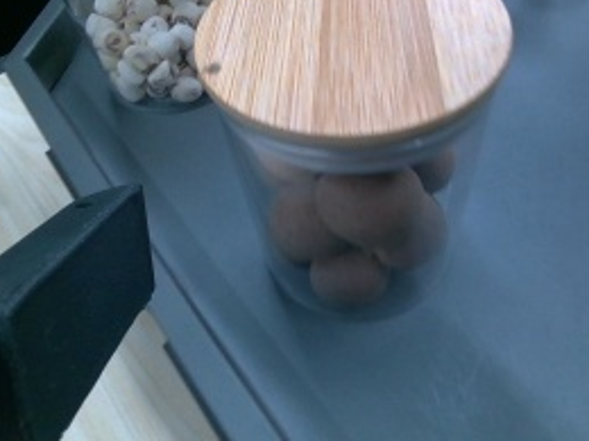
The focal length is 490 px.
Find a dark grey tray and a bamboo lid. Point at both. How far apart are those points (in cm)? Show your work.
Dark grey tray: at (519, 358), depth ≈ 14.4 cm
Bamboo lid: at (352, 41), depth ≈ 10.2 cm
Offset in the image plane ≈ 9.6 cm
Depth offset = 14.4 - 10.2 = 4.2 cm
Straight-line distance = √(offset in the image plane² + depth offset²) = √(9.6² + 4.2²) = 10.5 cm
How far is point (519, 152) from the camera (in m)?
0.19
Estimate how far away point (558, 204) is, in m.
0.17
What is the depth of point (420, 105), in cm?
9.0
